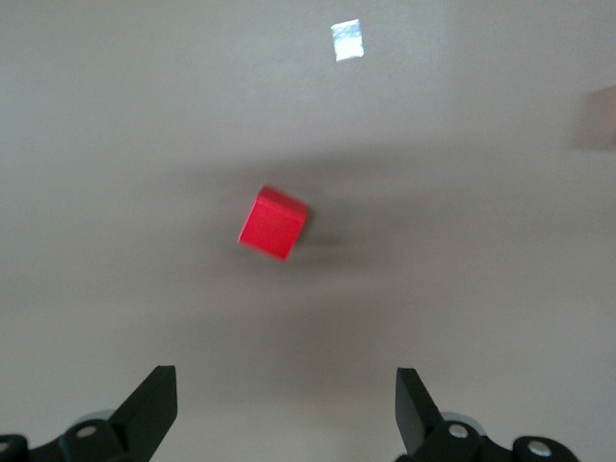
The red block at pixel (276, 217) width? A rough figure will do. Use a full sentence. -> The breadth of the red block at pixel (276, 217) is about 0.05 meters.
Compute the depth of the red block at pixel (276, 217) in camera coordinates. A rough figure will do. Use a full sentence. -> The z-distance from the camera to the red block at pixel (276, 217) is 0.34 meters.
